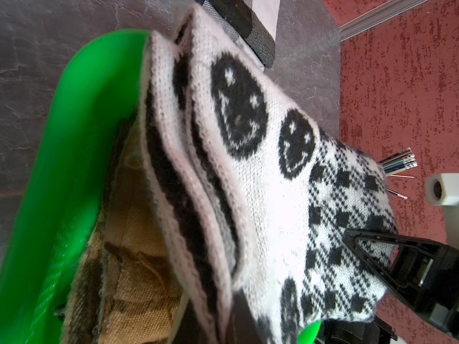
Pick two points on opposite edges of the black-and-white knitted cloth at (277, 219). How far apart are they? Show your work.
Physical size ≈ 25.8 cm
Opposite edges: (221, 30), (308, 324)
Size in the image = sqrt((308 - 221)^2 + (324 - 30)^2) = 307 px
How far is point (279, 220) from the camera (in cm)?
16.5
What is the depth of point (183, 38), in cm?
10.0
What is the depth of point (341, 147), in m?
0.230
